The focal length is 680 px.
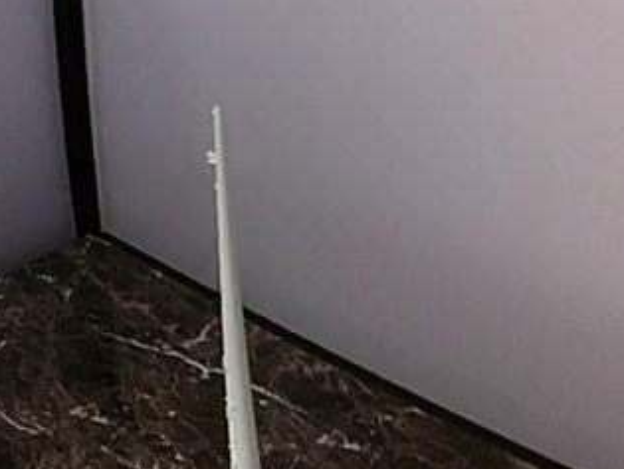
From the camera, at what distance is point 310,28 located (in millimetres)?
643

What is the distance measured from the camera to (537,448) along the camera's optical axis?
66.0cm

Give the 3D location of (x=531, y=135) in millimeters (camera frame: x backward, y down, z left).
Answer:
(-550, -82, -186)

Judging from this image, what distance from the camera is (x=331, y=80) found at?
25.60 inches

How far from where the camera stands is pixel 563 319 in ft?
1.946

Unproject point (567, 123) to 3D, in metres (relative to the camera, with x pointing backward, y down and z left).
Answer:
(-0.526, -0.089, -0.210)

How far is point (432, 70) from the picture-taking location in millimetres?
581

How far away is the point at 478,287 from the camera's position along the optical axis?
638 mm

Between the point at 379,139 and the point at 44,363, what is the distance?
0.436 meters

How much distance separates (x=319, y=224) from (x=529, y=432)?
31.4 centimetres

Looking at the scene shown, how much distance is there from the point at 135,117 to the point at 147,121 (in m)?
0.024

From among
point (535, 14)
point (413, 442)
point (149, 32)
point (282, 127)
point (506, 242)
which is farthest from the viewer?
point (149, 32)

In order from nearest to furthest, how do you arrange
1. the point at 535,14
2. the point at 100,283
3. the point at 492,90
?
the point at 535,14 < the point at 492,90 < the point at 100,283

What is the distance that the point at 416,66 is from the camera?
59.0 cm

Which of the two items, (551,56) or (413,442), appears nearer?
(551,56)

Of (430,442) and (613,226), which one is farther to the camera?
(430,442)

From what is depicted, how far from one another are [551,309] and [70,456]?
0.470 meters

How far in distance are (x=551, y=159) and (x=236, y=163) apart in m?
0.366

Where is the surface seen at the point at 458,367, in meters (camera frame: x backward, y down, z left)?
(-0.685, 0.137, -0.152)

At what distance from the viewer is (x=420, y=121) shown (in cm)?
60.9

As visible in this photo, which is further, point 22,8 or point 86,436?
point 22,8

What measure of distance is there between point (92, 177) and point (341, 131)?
458 mm

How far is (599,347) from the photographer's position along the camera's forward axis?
1.900ft
